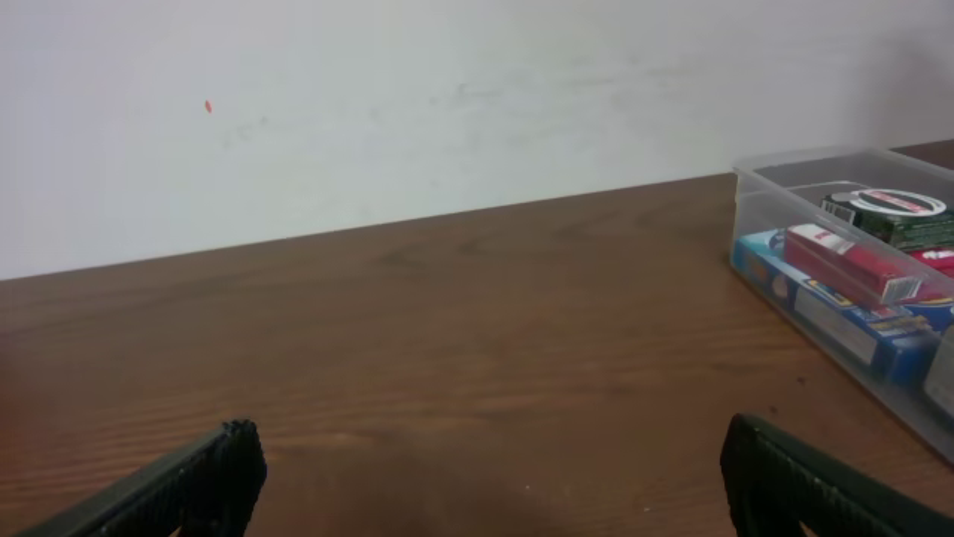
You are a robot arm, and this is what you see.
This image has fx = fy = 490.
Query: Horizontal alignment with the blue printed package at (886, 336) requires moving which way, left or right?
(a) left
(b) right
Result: b
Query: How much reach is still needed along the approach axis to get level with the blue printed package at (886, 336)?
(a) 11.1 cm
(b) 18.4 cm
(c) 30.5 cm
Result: b
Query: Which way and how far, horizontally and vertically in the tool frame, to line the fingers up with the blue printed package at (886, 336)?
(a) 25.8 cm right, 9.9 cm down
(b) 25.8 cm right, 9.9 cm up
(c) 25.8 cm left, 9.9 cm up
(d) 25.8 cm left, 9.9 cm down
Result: a
